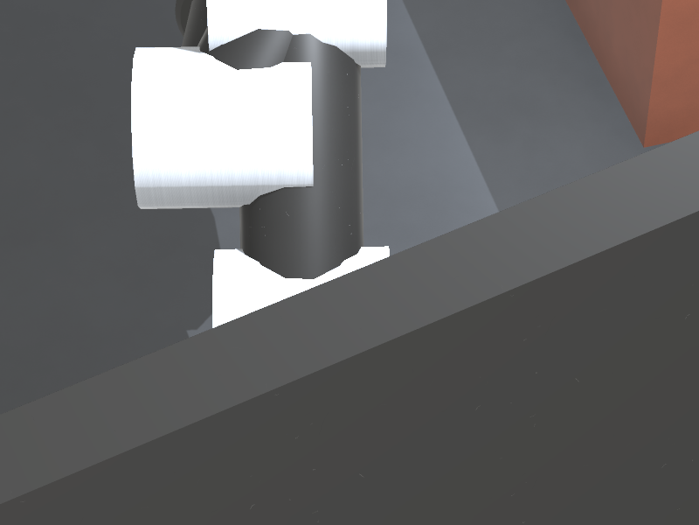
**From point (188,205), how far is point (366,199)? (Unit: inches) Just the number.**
12.2

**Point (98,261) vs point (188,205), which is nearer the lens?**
point (188,205)

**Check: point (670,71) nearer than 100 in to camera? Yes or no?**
yes

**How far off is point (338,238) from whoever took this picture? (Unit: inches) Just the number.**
39.5

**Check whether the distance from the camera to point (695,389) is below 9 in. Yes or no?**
no

